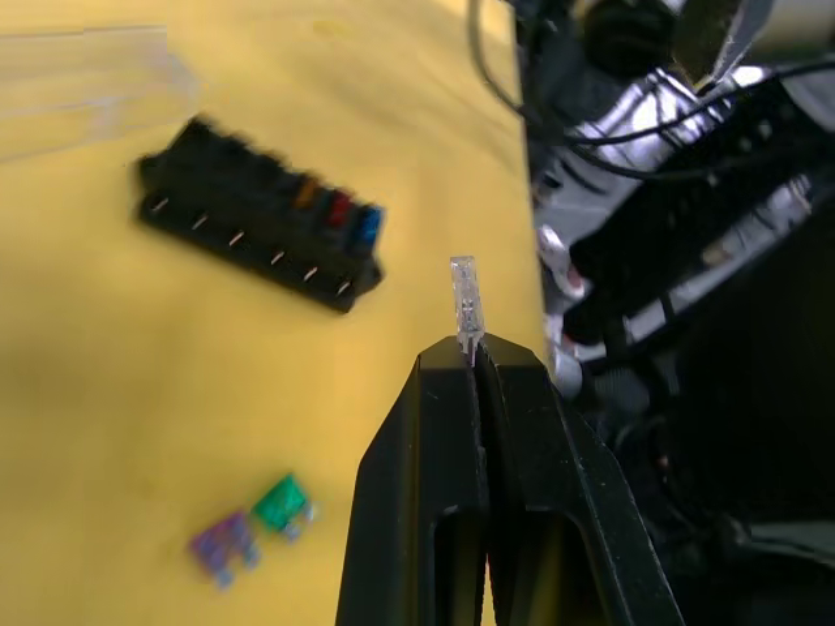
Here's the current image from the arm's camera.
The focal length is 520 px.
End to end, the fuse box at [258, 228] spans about 105 mm.
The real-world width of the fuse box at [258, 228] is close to 44 mm.
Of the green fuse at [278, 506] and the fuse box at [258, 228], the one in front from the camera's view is the green fuse.
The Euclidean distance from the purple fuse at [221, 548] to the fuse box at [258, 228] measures 112 mm.
